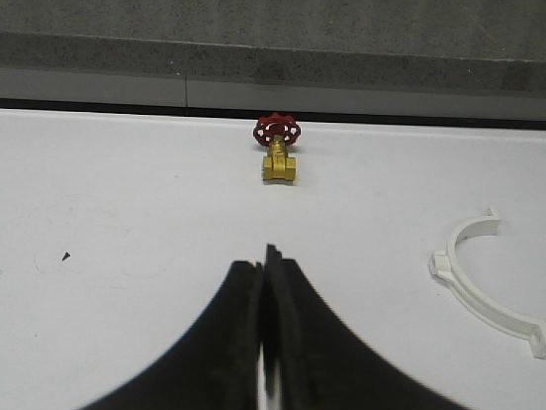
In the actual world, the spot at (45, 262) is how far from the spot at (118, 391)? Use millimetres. around 382 millimetres
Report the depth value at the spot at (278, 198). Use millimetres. around 492 millimetres
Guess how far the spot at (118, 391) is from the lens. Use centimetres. around 6.6 centimetres
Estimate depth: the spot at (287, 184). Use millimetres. around 508 millimetres
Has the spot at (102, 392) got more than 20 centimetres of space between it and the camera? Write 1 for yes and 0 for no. 1
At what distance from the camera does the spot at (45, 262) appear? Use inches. around 16.0 inches
